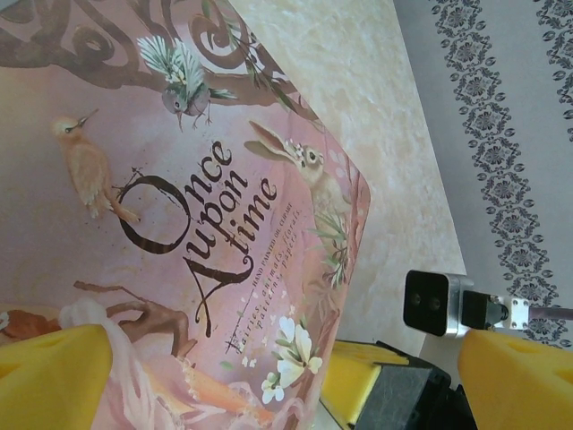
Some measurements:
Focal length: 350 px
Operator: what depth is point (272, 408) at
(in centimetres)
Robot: 14
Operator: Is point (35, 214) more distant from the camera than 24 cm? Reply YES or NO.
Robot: NO
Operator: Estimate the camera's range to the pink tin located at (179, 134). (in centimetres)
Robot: 14
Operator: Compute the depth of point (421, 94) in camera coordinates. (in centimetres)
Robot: 64
